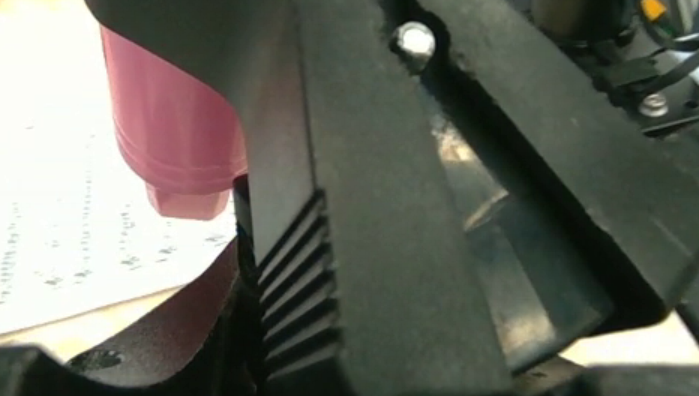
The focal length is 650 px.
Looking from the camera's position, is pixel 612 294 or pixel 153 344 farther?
pixel 153 344

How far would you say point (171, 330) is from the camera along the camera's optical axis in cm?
8.6

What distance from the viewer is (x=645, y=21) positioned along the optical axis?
1.273 ft

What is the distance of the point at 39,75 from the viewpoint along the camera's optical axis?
1.492 feet

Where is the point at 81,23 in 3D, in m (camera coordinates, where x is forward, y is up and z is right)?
(0.499, 0.139, -0.214)

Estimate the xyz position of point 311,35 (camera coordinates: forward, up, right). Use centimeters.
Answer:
(5.8, 1.5, -0.4)

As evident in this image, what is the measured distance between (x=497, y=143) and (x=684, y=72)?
1.121 feet

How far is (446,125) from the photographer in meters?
0.060

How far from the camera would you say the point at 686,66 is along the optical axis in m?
0.351

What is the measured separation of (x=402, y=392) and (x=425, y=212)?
0.57 inches

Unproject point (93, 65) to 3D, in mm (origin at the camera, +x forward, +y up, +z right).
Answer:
(458, 97, -187)

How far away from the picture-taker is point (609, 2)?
14.49 inches

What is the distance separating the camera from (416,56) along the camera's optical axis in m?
0.060

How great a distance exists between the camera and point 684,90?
14.49 inches

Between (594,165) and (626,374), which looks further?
(594,165)

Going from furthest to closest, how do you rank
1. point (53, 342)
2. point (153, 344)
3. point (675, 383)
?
point (53, 342) > point (153, 344) > point (675, 383)

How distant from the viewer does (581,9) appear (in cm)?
37.3

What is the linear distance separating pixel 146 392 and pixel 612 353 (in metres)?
0.274

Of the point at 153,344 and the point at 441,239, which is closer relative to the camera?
the point at 441,239

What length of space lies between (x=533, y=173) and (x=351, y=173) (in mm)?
18

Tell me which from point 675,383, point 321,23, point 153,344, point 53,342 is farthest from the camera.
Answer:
point 53,342

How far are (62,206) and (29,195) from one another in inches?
1.05
